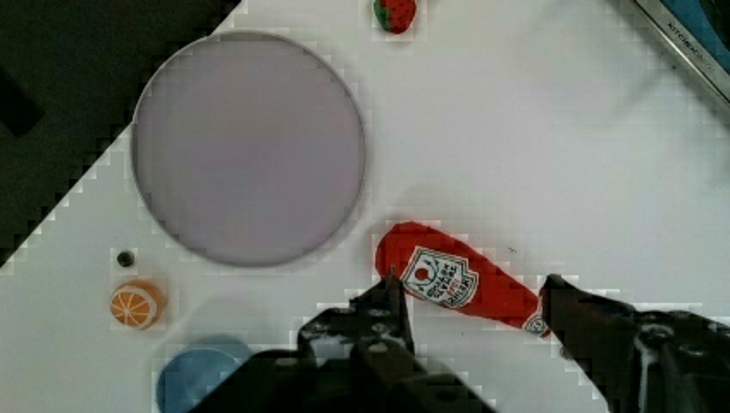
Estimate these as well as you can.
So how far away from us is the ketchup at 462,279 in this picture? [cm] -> ~51.1 centimetres
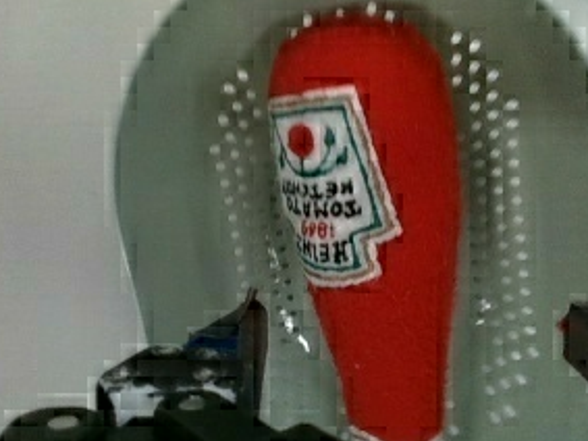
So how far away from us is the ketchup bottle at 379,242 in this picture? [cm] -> ~22.0 centimetres
